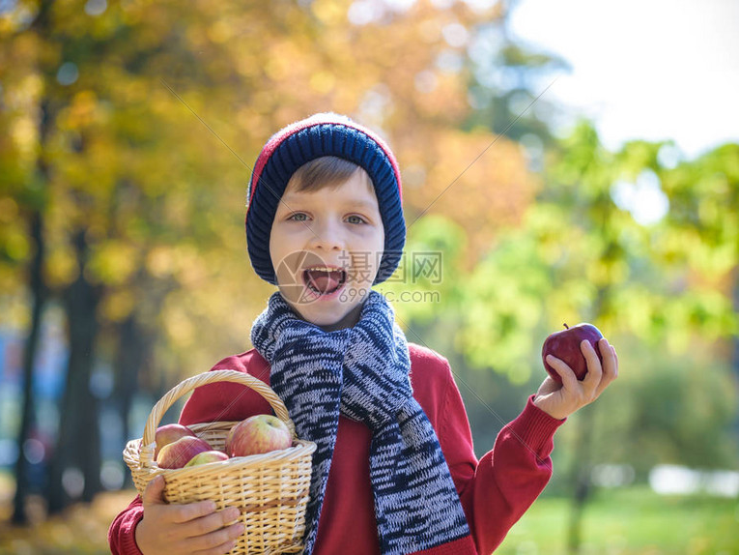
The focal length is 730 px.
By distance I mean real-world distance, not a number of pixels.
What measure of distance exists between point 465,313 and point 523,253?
1244 millimetres

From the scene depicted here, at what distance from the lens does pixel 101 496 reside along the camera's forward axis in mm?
16114

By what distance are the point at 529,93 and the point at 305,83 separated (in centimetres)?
1551

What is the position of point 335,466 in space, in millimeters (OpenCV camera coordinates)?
(-98, 547, 2112)

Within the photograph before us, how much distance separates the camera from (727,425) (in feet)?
51.7

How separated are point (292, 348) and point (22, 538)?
32.4ft

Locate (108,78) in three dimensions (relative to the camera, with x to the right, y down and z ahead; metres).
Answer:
(-3.05, -2.32, 8.49)

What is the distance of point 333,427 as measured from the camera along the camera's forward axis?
2.03 m

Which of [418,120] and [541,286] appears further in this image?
[418,120]

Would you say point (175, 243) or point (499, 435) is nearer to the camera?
point (499, 435)

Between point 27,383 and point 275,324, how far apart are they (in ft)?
35.8

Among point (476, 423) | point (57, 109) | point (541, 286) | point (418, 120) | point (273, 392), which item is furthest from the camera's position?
point (476, 423)

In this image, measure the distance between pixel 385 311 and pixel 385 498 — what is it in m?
0.56

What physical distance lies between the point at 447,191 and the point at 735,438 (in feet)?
31.9

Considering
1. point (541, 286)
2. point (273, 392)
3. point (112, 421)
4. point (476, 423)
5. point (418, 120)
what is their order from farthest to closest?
point (112, 421)
point (476, 423)
point (418, 120)
point (541, 286)
point (273, 392)

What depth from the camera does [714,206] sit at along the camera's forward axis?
714 centimetres

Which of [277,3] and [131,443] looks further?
[277,3]

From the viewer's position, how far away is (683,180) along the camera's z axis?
23.4 feet

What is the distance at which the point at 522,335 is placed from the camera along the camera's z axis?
8.55 meters

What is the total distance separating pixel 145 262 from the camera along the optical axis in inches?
526

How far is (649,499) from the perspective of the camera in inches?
517

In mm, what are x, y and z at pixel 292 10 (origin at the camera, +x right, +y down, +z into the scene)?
(-1025, -3540, 9657)

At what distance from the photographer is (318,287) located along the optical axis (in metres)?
2.22
